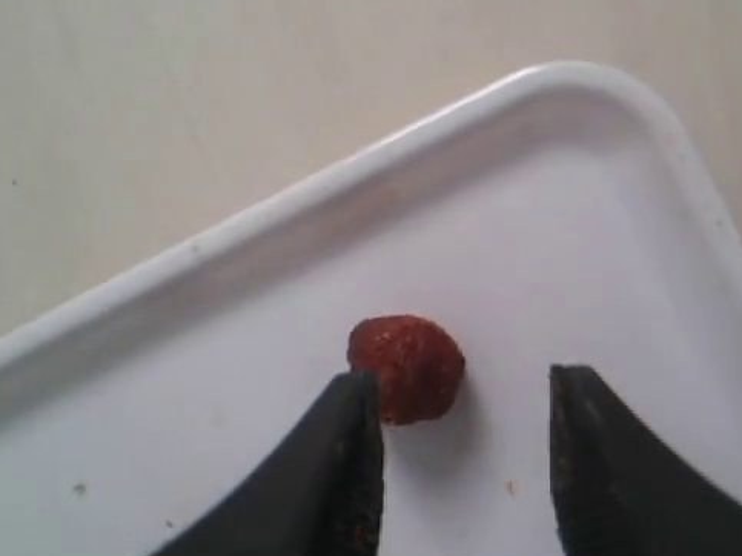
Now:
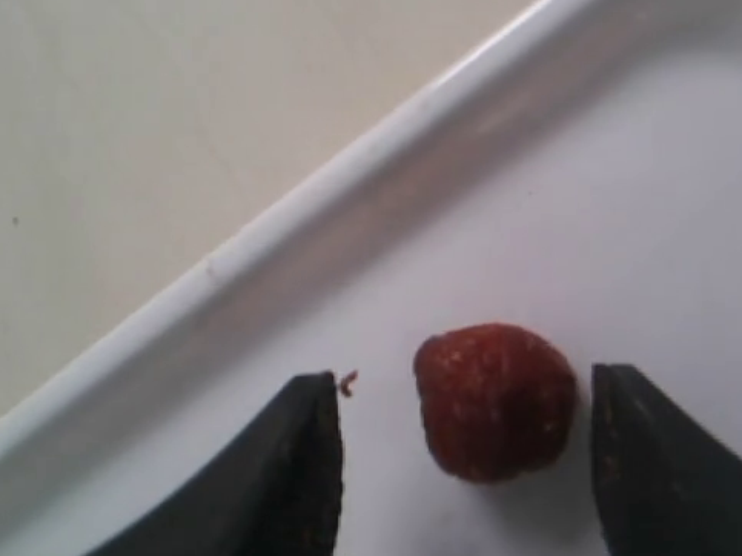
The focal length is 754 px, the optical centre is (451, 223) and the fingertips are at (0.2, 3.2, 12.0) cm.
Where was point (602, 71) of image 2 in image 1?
[509, 151]
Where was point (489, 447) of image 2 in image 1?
[403, 401]
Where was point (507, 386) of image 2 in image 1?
[420, 360]
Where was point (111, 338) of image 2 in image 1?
[105, 288]
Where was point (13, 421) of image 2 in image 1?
[11, 341]
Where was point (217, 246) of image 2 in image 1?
[201, 230]
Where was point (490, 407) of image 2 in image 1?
[408, 373]
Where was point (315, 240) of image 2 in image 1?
[284, 235]
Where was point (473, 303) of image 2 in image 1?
[395, 297]
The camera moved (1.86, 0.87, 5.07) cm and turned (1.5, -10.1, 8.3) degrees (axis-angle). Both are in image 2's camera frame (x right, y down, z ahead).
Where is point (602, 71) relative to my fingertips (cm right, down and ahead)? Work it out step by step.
In image 1: (509, 151)
Lens distortion: small
Corrected for the turn = (509, 151) rotated by (-1.5, 10.1, -8.3) degrees = (635, 151)
Shift in y = 151 - 71 = 80 px
Pixels from centre = 151 - 223 = -72 px
Depth = (focal length * move down - pixels from centre * move ahead) / shift = (754 * 0.87 - (-72) * 5.07) / 80 = (655.98 - (-365.04)) / 80 = 1021.02 / 80 = 12.8 cm
Right of the camera = (x - centre x) * depth / focal length = (602 - 451) * 12.8 / 754 = 2.6 cm
Down from the camera = (y - centre y) * depth / focal length = (71 - 223) * 12.8 / 754 = -2.6 cm
From the fingertips = (right, down, depth) - fingertips = (2.6, -2.6, 12.8) - (0.2, 3.2, 12.0) = (2.4, -5.8, 0.8) cm
Between the fingers? no
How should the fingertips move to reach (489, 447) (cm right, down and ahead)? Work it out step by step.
In image 1: (403, 401)
Lens distortion: small
Corrected for the turn = (403, 401) rotated by (-1.5, 10.1, -8.3) degrees = (564, 419)
Shift in x = 564 - 489 = 75 px
Pixels from centre = 564 - 451 = 113 px
Depth = (focal length * move right - pixels from centre * move ahead) / shift = (754 * 1.86 - 113 * 5.07) / 75 = (1402.44 - 572.91) / 75 = 829.53 / 75 = 11.1 cm
Right of the camera = (x - centre x) * depth / focal length = (489 - 451) * 11.1 / 754 = 0.6 cm
Down from the camera = (y - centre y) * depth / focal length = (447 - 223) * 11.1 / 754 = 3.3 cm
From the fingertips = (right, down, depth) - fingertips = (0.6, 3.3, 11.1) - (0.2, 3.2, 12.0) = (0.4, 0.1, -0.9) cm
Between the fingers? yes
